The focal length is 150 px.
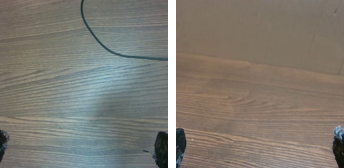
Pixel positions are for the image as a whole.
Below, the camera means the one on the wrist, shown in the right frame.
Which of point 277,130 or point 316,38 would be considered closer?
point 277,130

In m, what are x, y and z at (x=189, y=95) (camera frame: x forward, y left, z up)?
(0.389, 0.181, -0.028)

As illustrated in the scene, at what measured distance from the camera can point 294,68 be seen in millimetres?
614

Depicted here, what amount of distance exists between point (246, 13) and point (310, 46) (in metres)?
0.268

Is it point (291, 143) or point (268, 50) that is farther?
point (268, 50)

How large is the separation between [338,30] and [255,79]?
0.351m

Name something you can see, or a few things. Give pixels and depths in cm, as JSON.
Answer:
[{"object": "plain brown wall", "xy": [251, 28], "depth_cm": 55.9}]

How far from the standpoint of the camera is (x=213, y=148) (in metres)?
0.269

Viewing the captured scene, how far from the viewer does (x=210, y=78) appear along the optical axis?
0.470 metres

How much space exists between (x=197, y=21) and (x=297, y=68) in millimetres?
425

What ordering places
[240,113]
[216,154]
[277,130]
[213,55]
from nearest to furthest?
[216,154] → [277,130] → [240,113] → [213,55]

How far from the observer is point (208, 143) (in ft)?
0.905

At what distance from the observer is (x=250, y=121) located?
0.334 m

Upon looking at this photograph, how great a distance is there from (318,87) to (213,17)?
444mm

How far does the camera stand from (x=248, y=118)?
13.45 inches

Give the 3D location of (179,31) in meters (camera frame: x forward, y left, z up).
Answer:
(0.583, 0.309, 0.202)

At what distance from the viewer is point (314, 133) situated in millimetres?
326

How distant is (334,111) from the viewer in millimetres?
400
